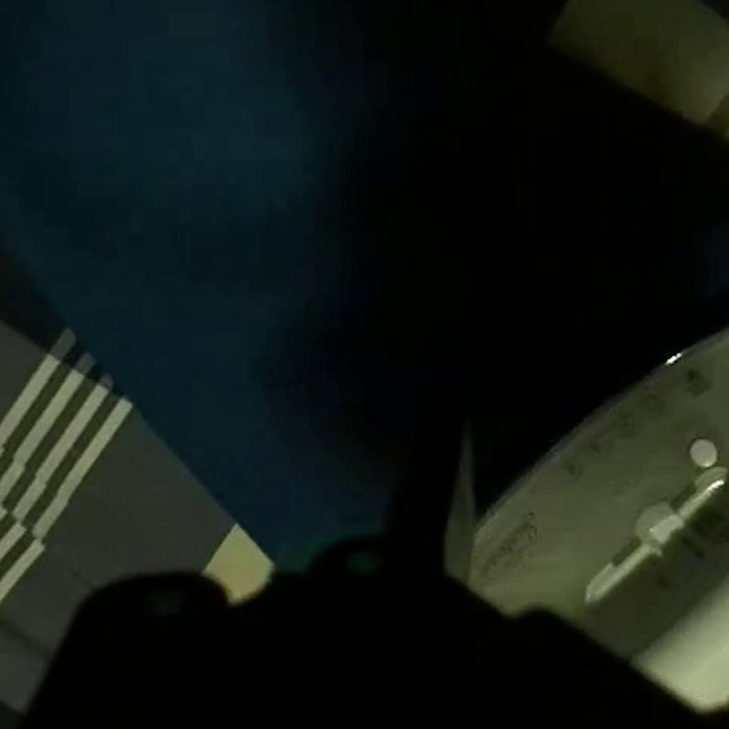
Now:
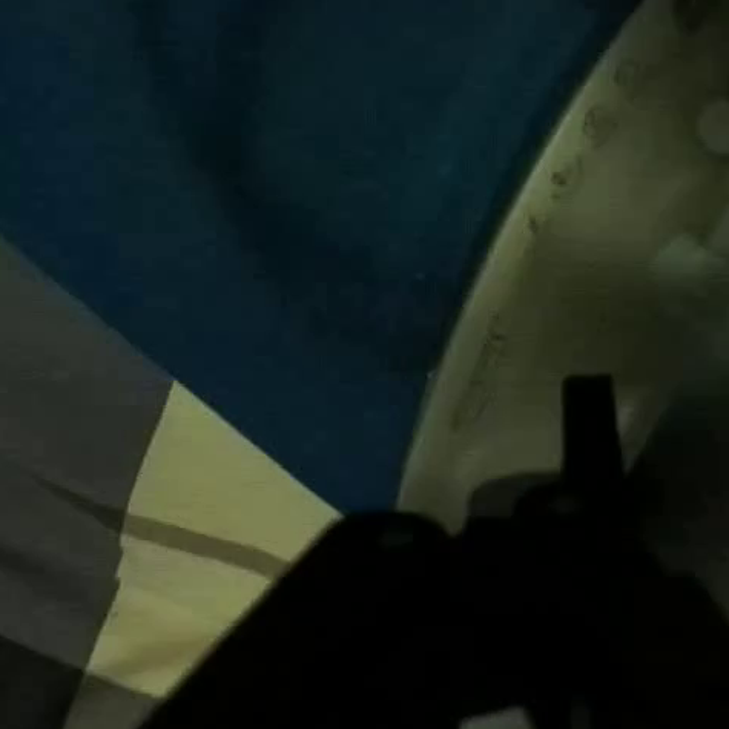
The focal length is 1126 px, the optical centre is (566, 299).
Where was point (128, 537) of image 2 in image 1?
hidden
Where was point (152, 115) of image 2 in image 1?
[288, 359]
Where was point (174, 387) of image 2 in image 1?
[234, 531]
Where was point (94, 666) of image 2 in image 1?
out of view
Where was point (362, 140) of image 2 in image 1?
[432, 397]
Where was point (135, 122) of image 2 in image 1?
[274, 360]
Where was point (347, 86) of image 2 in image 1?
[431, 363]
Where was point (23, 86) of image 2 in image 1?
[198, 325]
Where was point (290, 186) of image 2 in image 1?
[373, 417]
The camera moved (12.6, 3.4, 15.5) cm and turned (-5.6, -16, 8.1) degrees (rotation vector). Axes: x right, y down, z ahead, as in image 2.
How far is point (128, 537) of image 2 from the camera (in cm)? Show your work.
In image 1: hidden, so can't triangulate
Estimated depth ~ 35.7 cm
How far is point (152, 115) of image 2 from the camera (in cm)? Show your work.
In image 1: (288, 359)
Lens distortion: small
Corrected for the turn = (288, 359) rotated by (5.6, 16, -8.1) degrees = (610, 264)
Parallax in x = 610 - 152 = 458 px
Pixels from centre = 610 - 566 = 44 px
Depth = (focal length * move right - pixels from centre * move ahead) / parallax = (1126 * 12.6 - 44 * 15.5) / 458 = (14187.6 - 682) / 458 = 13505.6 / 458 = 29.5 cm
